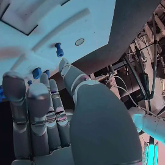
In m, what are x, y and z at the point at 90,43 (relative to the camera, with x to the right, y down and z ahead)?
(0.023, -0.086, 0.222)

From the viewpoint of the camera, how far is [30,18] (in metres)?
0.067

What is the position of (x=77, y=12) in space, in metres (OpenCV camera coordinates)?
(-0.006, -0.086, 0.111)

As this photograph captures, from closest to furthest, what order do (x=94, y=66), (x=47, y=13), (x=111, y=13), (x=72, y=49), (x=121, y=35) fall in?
(x=47, y=13), (x=111, y=13), (x=72, y=49), (x=121, y=35), (x=94, y=66)

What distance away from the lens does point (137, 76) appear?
0.559 m

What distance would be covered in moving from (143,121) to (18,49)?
577mm

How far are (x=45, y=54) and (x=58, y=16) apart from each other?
0.078 m

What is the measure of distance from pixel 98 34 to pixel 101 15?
57 mm

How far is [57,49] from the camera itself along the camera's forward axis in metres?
0.148

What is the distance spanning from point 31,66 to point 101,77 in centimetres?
155.8

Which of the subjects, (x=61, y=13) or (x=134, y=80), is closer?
(x=61, y=13)

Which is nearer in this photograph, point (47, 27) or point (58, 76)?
point (47, 27)

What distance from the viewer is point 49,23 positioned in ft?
0.347

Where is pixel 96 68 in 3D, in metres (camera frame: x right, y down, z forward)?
(0.095, -0.077, 0.566)

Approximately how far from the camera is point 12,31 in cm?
7.8

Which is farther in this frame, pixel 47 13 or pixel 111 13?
pixel 111 13

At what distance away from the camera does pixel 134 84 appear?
4.309 ft

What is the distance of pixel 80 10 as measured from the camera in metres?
0.111

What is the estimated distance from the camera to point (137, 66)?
0.707m

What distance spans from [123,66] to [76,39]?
1.456 metres

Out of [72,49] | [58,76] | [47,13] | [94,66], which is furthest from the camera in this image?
[94,66]

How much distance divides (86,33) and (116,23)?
8.3 cm

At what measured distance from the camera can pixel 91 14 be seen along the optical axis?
0.128 m
